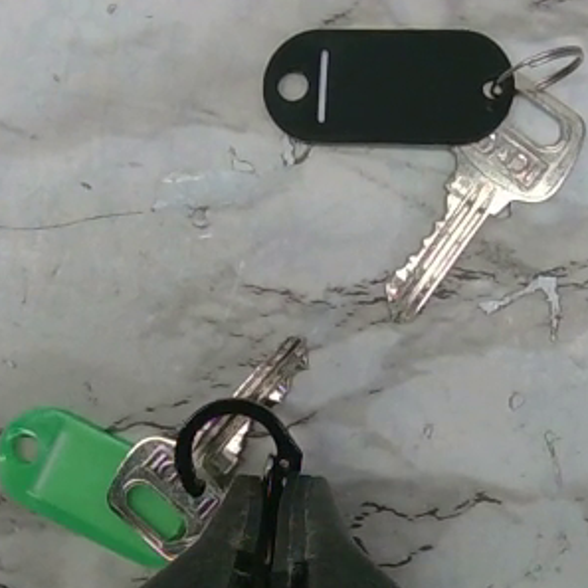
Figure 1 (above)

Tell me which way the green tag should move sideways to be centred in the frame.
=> right
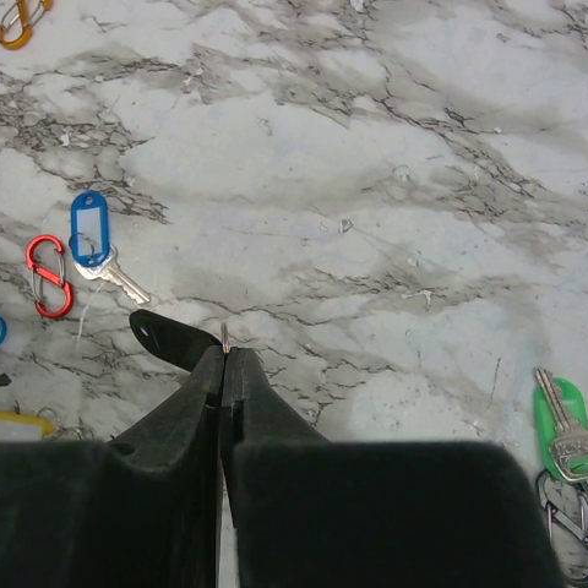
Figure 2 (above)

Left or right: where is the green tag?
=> right
